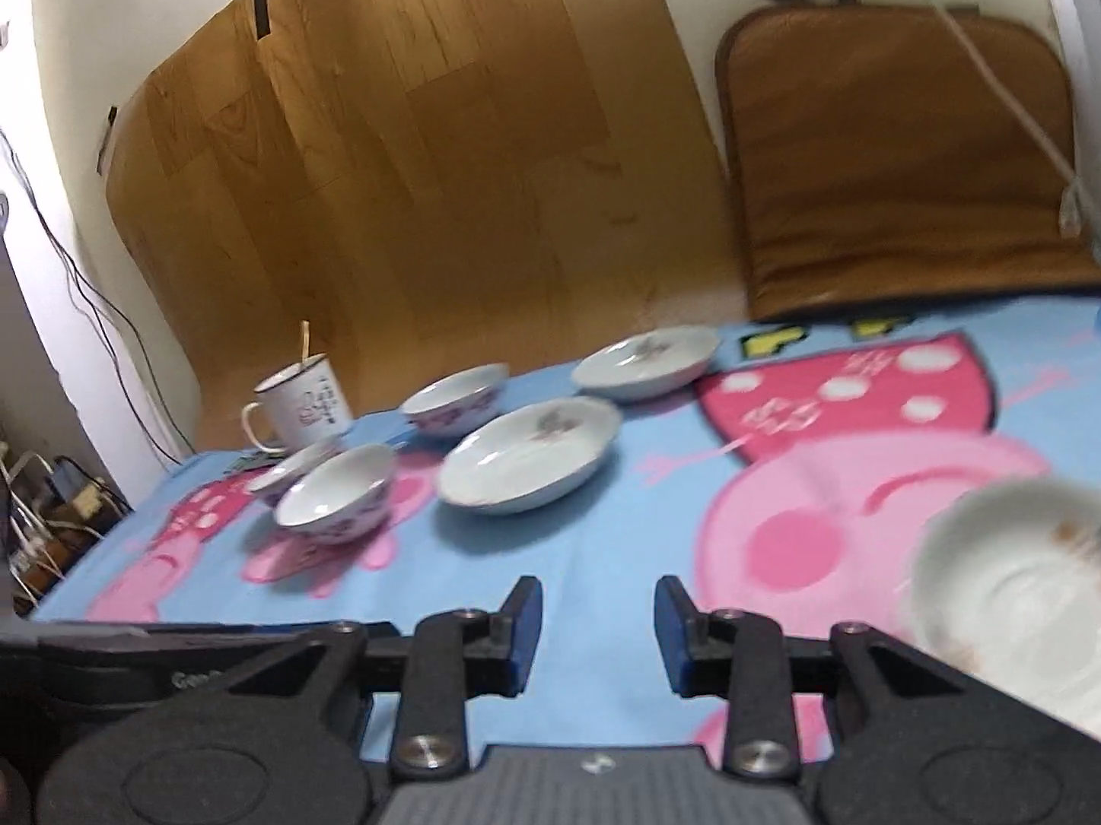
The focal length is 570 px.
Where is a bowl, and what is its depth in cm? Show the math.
Location: (450, 408)
Endpoints: (414, 423), (503, 386)
Size in pixels = sqrt((503 - 414)^2 + (423 - 386)^2) = 96 px
Real size ≈ 7.3 cm
Depth = focal length * real size / size in pixels = 570 * 7.3 / 96 = 43.3 cm
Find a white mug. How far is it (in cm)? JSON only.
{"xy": [306, 408], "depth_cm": 52.9}
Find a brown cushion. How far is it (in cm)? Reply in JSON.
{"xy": [881, 175], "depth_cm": 42.0}
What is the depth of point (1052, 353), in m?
0.273
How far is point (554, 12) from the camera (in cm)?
39.9
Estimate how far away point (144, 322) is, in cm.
66.3
